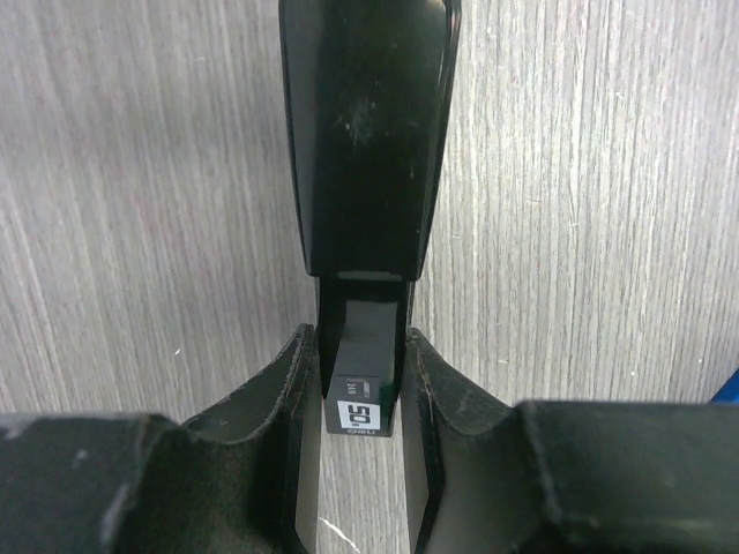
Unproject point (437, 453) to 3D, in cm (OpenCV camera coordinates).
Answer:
(0.9, 2.4, 6.2)

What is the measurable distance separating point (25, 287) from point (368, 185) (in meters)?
0.16

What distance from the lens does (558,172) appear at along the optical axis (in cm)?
16.1

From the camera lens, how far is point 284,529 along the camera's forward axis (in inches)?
2.85

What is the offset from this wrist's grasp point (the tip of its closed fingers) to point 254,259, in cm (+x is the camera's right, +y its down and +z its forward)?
(-4.1, -2.6, 2.5)

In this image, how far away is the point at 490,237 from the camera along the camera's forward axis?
16.8 centimetres

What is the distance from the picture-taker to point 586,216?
0.16 m

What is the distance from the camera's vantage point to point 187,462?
38 mm

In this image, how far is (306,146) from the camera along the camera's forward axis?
0.10 meters

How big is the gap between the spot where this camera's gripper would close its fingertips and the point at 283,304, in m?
0.04

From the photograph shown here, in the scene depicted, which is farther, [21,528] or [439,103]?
[439,103]

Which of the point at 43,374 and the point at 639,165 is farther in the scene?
the point at 43,374

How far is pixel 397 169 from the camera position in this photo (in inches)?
3.87

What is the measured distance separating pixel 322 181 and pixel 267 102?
75mm

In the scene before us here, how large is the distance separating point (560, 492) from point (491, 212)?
142 mm

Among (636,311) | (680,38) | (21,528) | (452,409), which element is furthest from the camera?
(636,311)

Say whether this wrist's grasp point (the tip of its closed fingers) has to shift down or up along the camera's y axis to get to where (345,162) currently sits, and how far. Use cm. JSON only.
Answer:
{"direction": "up", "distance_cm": 4.4}

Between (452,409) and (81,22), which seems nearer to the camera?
(452,409)

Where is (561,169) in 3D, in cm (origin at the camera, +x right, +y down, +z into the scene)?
(6.8, -3.9, 16.0)

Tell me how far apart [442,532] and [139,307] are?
0.509 ft

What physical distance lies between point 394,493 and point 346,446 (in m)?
0.03

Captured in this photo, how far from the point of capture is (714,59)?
0.487 feet

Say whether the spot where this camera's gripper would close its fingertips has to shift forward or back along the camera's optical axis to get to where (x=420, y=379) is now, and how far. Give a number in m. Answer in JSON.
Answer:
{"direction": "back", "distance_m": 0.053}

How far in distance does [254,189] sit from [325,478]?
0.420 feet

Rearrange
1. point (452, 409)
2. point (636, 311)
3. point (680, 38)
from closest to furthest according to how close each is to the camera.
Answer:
point (452, 409), point (680, 38), point (636, 311)

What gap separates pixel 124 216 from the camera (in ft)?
0.56

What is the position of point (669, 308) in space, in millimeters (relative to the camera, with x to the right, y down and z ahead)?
(115, 11, 173)
